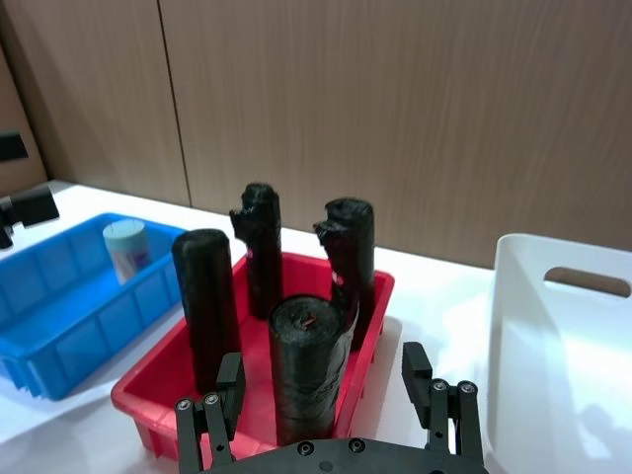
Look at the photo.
Input: What distance separates pixel 118,206 from the camera? (in millimeters)
Output: 748 mm
Input: Of pixel 560,166 and pixel 161,397, which lies nearer to the camera?
Output: pixel 161,397
Input: How far is pixel 592,224 from me, looking through this camera? (in millimeters)
Output: 491 mm
Input: Report the depth value at pixel 265,422. (in millimeters)
Output: 346 mm
